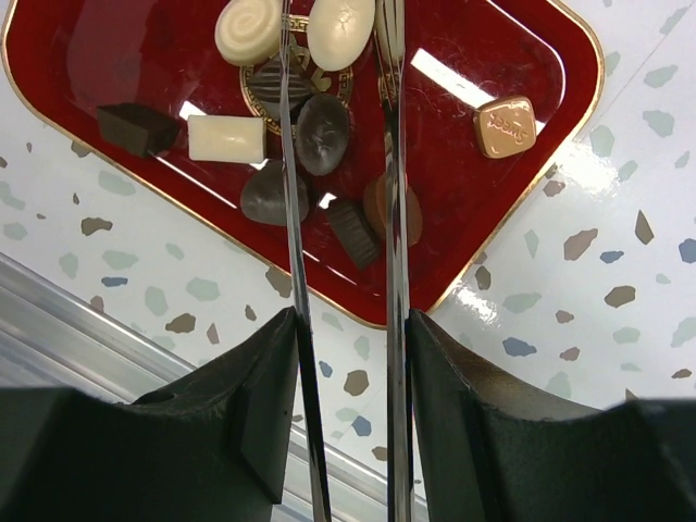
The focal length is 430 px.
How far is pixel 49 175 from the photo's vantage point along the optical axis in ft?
0.762

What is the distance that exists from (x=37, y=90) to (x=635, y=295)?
32.2 cm

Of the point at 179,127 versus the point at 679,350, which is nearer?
the point at 179,127

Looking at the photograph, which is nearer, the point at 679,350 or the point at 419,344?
the point at 419,344

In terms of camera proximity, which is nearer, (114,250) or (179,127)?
(179,127)

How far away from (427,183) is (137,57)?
15.6cm

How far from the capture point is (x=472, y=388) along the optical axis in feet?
0.261

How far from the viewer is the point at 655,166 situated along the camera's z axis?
8.21 inches

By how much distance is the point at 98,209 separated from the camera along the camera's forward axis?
0.775 ft

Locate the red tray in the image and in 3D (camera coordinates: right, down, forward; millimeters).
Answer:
[99,56], at (-127, -105, 209)

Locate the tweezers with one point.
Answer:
[291,218]

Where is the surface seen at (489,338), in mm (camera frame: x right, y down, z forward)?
(76, 41, 244)

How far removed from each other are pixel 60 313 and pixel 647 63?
344mm

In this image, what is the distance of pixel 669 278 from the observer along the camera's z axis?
22.6 centimetres

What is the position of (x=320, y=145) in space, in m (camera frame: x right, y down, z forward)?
(-0.017, -0.056, 0.196)

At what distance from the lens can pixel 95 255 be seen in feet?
0.805

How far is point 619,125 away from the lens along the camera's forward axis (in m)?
0.204

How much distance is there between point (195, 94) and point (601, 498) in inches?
8.96

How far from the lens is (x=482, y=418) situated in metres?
0.064
